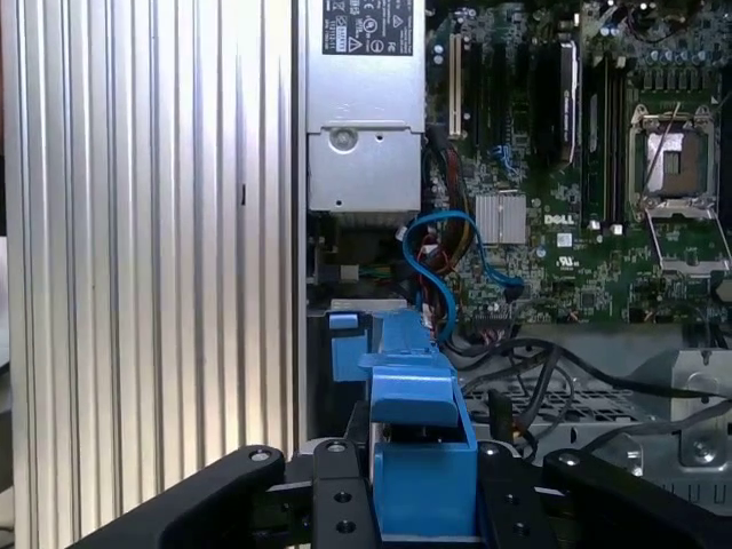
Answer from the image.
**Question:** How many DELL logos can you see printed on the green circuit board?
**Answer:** There is one DELL logo.

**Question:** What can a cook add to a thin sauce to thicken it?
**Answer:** A cornstarch slurry

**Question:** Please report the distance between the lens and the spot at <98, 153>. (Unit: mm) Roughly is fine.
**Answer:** Approximately 407 mm

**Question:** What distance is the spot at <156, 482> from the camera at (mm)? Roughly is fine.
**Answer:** Approximately 414 mm

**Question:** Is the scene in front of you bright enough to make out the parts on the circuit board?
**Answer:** Yes, it's bright enough

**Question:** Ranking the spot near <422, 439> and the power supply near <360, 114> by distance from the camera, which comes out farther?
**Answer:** The power supply

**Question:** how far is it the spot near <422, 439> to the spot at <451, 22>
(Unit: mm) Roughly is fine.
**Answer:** Approximately 379 mm

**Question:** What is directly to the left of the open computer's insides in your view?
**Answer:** A ridged, silvery metal surface is to the left of them.

